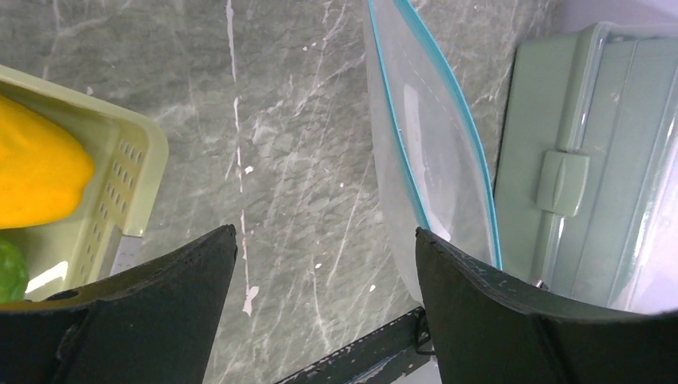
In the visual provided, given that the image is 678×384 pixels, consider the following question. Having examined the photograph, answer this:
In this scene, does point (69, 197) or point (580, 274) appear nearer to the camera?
point (69, 197)

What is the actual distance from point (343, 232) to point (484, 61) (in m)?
0.324

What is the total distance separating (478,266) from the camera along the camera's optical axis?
9.9 centimetres

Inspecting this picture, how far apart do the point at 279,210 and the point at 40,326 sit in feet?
0.952

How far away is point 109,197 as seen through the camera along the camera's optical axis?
0.722 ft

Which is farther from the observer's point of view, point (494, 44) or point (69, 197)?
point (494, 44)

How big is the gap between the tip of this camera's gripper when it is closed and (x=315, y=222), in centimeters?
22.6

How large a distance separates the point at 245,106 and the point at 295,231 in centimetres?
13.6

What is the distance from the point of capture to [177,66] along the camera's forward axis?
25.5cm

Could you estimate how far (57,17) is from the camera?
20.9 cm

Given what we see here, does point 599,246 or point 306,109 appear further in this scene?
point 599,246

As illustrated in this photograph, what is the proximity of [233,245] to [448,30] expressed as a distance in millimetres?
403

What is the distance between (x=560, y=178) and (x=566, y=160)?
2.6 centimetres

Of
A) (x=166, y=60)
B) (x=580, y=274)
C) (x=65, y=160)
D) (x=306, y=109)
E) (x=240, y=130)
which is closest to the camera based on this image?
(x=65, y=160)

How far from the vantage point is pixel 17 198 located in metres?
0.175

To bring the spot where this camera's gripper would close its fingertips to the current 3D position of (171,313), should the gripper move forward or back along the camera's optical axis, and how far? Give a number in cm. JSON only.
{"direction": "back", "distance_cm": 5.7}

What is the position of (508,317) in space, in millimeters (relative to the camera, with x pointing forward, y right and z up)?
(68, 34, -24)

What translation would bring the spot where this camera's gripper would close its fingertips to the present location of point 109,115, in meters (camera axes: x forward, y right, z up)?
(0.024, -0.109, 0.057)

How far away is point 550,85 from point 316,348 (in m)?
0.483

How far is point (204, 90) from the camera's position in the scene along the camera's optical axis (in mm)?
271

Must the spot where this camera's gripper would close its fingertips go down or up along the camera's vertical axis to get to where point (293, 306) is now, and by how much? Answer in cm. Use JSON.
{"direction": "down", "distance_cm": 10.8}

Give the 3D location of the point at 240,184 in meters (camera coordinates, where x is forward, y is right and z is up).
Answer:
(0.310, -0.088, 0.009)

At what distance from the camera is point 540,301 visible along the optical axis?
0.074 metres

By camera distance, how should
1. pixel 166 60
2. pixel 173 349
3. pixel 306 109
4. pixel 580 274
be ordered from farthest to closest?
pixel 580 274 > pixel 306 109 > pixel 166 60 > pixel 173 349

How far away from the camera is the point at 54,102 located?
0.211m

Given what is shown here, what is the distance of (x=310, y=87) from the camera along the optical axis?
1.080 ft

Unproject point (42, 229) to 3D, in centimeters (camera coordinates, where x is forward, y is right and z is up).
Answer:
(22.9, -19.8, -2.3)
